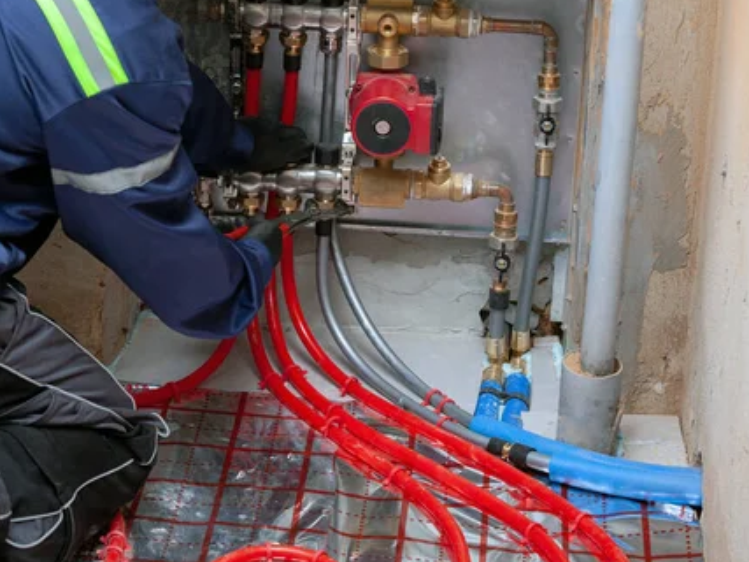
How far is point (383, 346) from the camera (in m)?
2.183
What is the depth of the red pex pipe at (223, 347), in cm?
217.4
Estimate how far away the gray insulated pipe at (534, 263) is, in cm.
221.3
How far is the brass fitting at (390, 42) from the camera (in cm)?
213.5
